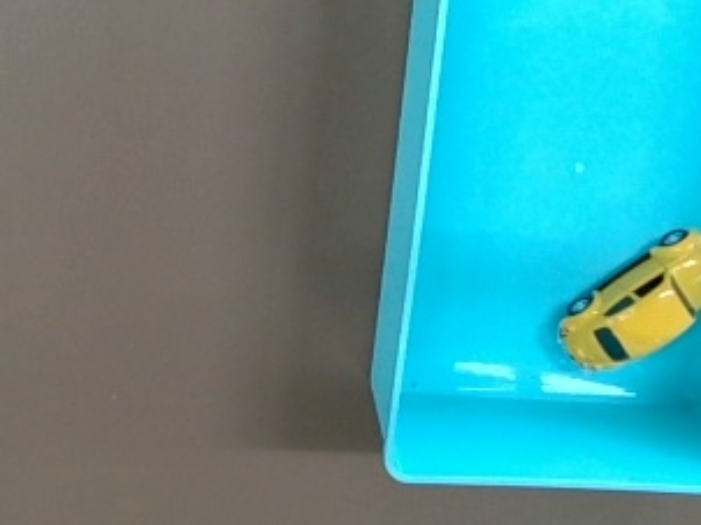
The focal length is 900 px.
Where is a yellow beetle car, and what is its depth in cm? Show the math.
Location: (648, 303)
Endpoints: (619, 270), (670, 340)
Span in pixels = √((670 - 619)² + (340 - 270)²) = 87 px
Real span ≈ 5.0 cm
Depth = focal length × real span / span in pixels = 900 × 5.0 / 87 = 51.7 cm
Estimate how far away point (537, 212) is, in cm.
55.0
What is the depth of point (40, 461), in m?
0.58
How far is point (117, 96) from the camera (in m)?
0.52
